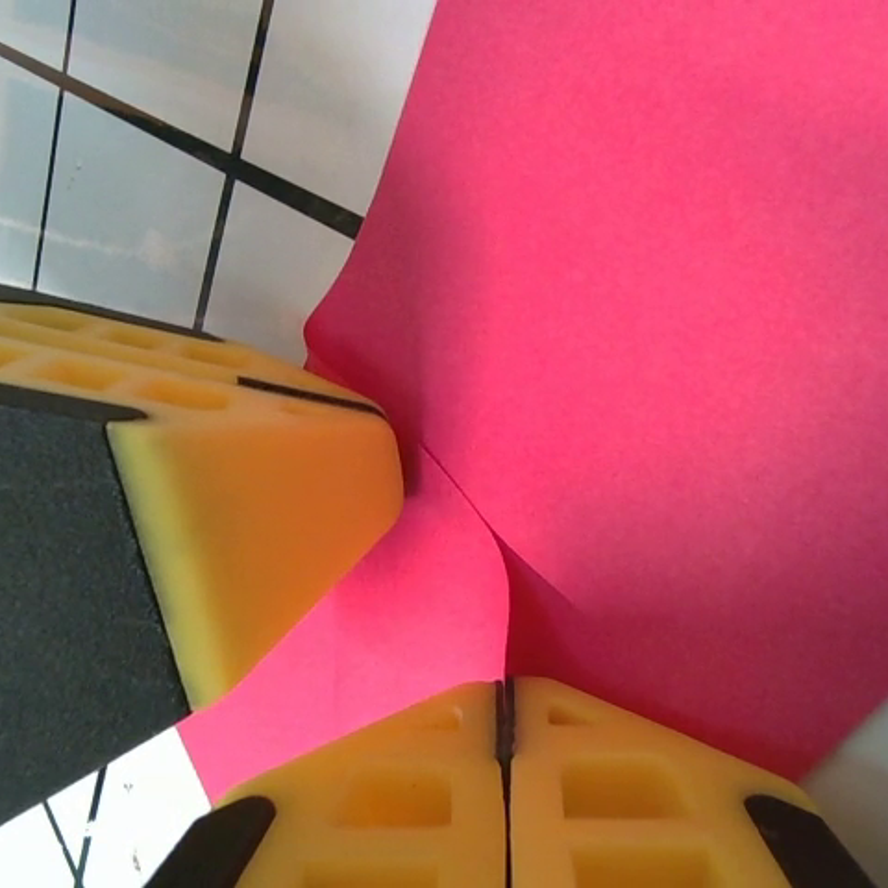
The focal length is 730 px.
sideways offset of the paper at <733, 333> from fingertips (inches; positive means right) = +0.9
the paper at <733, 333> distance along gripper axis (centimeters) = 0.6
